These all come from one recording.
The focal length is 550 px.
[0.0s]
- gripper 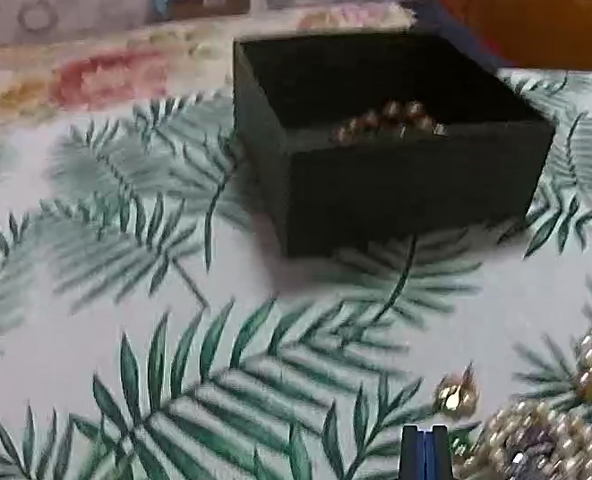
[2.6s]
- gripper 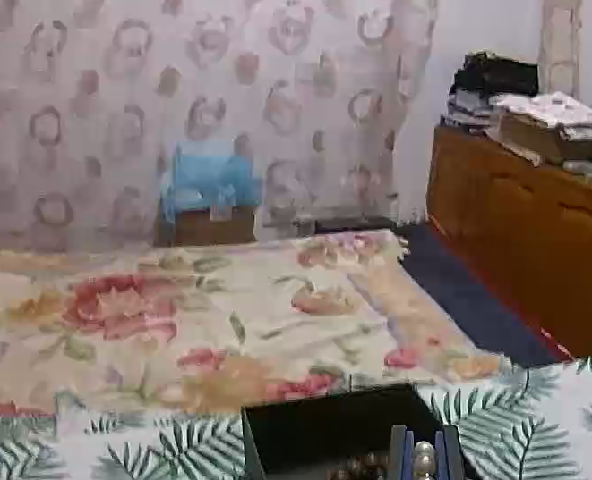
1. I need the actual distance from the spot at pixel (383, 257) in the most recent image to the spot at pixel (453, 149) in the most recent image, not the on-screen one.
98.0 cm.
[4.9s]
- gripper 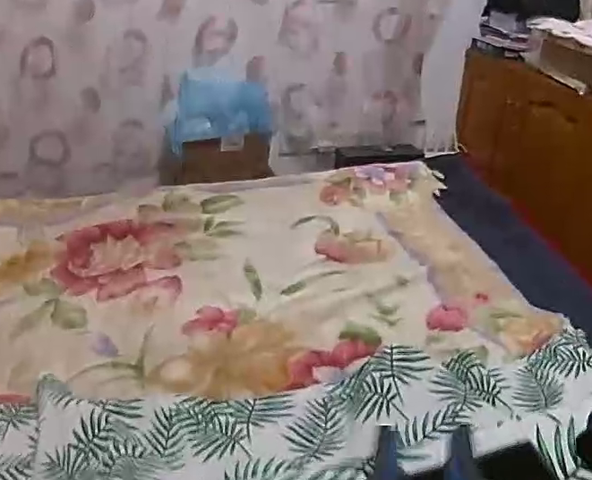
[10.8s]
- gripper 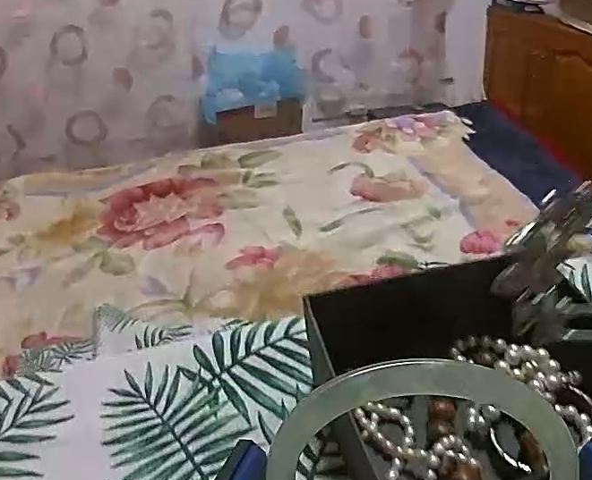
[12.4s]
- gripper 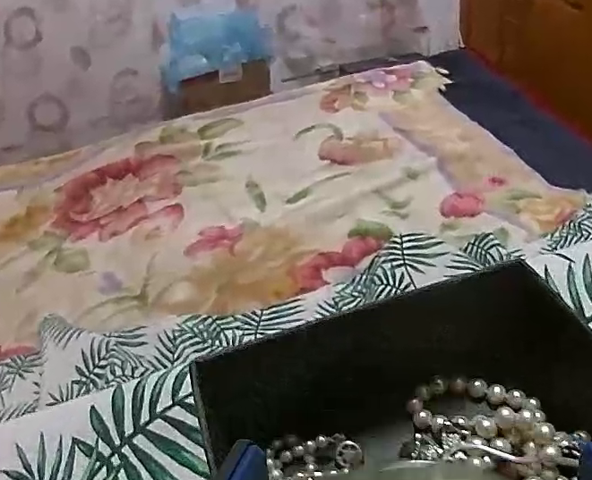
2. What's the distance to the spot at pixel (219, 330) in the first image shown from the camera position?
21.1 cm.
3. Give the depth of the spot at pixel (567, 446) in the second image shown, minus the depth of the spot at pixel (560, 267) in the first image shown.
15.6 cm.
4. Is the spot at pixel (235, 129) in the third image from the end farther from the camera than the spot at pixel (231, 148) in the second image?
No.
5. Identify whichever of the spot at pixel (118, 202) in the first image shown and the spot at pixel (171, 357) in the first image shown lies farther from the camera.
The spot at pixel (118, 202) in the first image shown.
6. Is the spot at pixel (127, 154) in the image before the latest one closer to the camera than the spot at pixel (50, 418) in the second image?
No.
